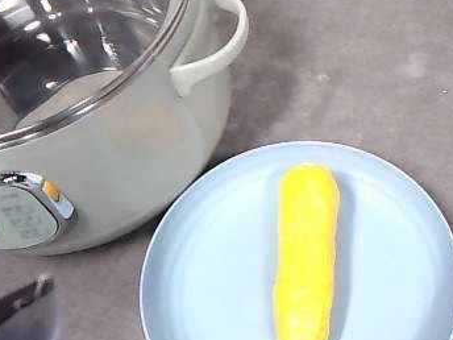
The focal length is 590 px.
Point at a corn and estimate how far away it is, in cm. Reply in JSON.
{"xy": [307, 261], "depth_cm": 35.8}
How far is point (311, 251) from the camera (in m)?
0.361
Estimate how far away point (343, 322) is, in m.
0.369
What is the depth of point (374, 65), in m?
0.487
